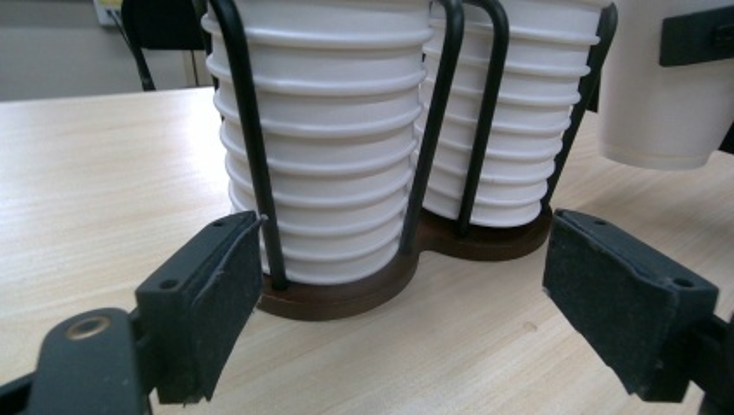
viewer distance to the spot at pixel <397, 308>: 17.6 centimetres
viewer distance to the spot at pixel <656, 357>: 6.6 centimetres
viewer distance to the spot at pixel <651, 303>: 6.6 centimetres
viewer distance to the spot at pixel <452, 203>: 20.6 centimetres
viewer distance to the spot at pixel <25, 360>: 13.8 centimetres
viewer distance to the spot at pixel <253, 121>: 12.5 centimetres
